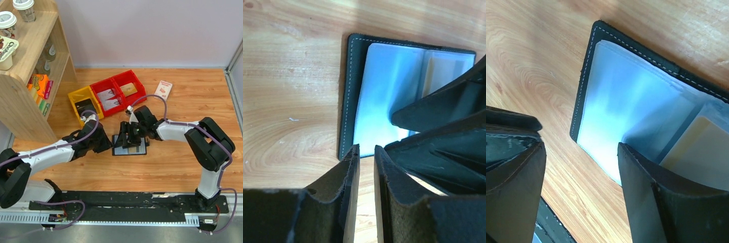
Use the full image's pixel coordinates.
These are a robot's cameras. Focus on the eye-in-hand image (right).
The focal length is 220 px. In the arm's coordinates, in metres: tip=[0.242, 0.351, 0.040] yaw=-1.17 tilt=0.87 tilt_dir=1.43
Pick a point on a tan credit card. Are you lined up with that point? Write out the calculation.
Tan credit card: pixel (726, 157)
Where the gripper would land, going straight down: (597, 134)
Offset right in the picture ≈ 0.083 m
Offset up in the picture ≈ 0.026 m (measured parallel to the ground, though from here the point appears below the landing spot)
Picture right, in the arm's axes = (cos(yaw), sin(yaw)) = (cos(-1.17), sin(-1.17)) = (0.390, -0.921)
Picture up, in the arm's axes = (-sin(yaw), cos(yaw)) = (0.921, 0.390)
Move = offset right * picture right + offset up * picture up = 0.083 * (0.390, -0.921) + 0.026 * (0.921, 0.390) = (0.056, -0.066) m
Target = tip + move = (0.242, 0.351) + (0.056, -0.066) = (0.298, 0.285) m
Length of the move = sqrt(0.056^2 + (-0.066)^2) = 0.087 m
Lined up (within 0.02 m)? 0.087 >= 0.02, so no
